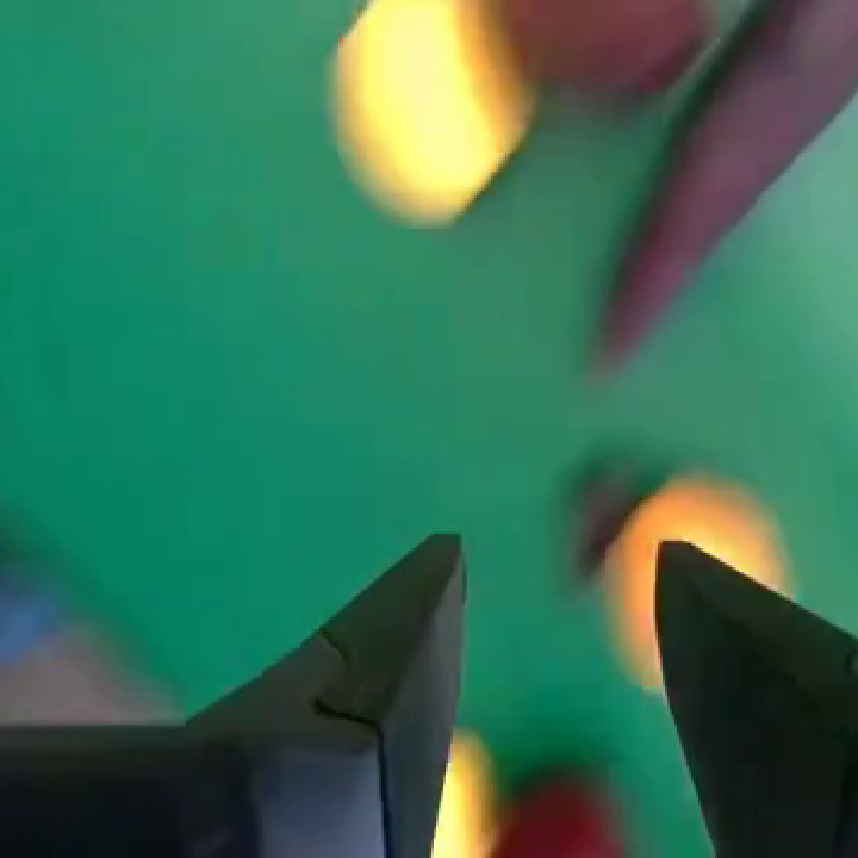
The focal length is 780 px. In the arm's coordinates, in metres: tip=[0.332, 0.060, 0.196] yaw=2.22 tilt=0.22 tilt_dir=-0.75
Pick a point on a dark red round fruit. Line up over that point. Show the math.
Dark red round fruit: pixel (611, 48)
Where the gripper would land: (635, 295)
Error right in the picture ~ -0.011 m
Error up in the picture ~ 0.076 m
Picture right, in the arm's axes = (cos(yaw), sin(yaw)) = (cos(2.22), sin(2.22)) = (-0.605, 0.797)
Picture up, in the arm's axes = (-sin(yaw), cos(yaw)) = (-0.797, -0.605)
Move = error right * picture right + error up * picture up = -0.011 * (-0.605, 0.797) + 0.076 * (-0.797, -0.605) = (-0.054, -0.055) m
Goal = tip + move = (0.332, 0.060) + (-0.054, -0.055) = (0.278, 0.005) m
Length of the move = sqrt((-0.054)**2 + (-0.055)**2) = 0.077 m
Lined up to begin with (within 0.02 m)? 0.077 >= 0.02, so no
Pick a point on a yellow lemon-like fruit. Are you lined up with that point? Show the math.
Yellow lemon-like fruit: pixel (434, 94)
Where the gripper would land: (635, 295)
Error right in the picture ~ -0.065 m
Error up in the picture ~ 0.065 m
Picture right, in the arm's axes = (cos(yaw), sin(yaw)) = (cos(2.22), sin(2.22)) = (-0.605, 0.797)
Picture up, in the arm's axes = (-sin(yaw), cos(yaw)) = (-0.797, -0.605)
Move = error right * picture right + error up * picture up = -0.065 * (-0.605, 0.797) + 0.065 * (-0.797, -0.605) = (-0.012, -0.091) m
Goal = tip + move = (0.332, 0.060) + (-0.012, -0.091) = (0.320, -0.031) m
Length of the move = sqrt((-0.012)**2 + (-0.091)**2) = 0.092 m
Lined up (within 0.02 m)? 0.092 >= 0.02, so no
